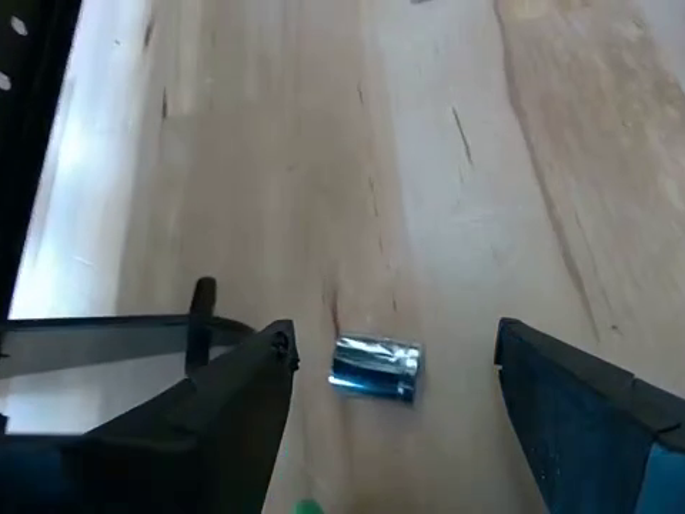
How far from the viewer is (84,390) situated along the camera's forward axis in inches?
5.45

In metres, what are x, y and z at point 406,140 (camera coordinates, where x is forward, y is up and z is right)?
(0.148, 0.037, 0.021)

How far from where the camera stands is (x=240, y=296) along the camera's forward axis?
14.0 centimetres

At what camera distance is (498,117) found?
0.144m

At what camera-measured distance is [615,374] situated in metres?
0.074

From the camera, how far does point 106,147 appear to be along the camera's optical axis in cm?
17.9

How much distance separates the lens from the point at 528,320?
0.386 ft

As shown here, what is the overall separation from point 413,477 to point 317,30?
15.8 cm

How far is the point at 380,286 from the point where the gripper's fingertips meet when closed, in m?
0.025

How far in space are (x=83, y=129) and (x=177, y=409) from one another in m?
0.163

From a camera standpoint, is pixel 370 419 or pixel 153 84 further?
pixel 153 84

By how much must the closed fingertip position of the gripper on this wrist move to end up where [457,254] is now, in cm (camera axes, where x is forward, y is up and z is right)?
(2.0, 2.1, 1.8)

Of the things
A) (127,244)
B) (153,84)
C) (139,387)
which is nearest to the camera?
(139,387)

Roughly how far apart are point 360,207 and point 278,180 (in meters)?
0.030

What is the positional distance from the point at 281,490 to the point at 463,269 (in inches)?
2.93

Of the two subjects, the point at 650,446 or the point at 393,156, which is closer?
the point at 650,446

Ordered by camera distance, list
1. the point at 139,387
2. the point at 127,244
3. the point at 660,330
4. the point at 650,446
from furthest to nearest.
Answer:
the point at 127,244 > the point at 139,387 > the point at 660,330 > the point at 650,446

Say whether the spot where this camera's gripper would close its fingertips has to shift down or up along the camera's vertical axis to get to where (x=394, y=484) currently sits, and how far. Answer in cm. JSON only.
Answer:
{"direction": "down", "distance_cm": 3.5}

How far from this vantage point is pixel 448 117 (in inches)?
5.83

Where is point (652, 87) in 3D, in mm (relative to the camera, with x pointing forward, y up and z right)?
(135, 51, 94)

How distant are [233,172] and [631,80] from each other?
5.13 inches

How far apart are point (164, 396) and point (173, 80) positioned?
0.502ft

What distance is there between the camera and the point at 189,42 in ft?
0.631

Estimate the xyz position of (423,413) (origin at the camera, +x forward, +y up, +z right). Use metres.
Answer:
(0.115, -0.039, 0.020)

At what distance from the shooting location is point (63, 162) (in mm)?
181

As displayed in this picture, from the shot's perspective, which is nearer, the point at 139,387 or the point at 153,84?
the point at 139,387

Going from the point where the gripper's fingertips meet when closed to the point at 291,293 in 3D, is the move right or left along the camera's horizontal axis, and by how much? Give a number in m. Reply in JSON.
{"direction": "left", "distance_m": 0.029}
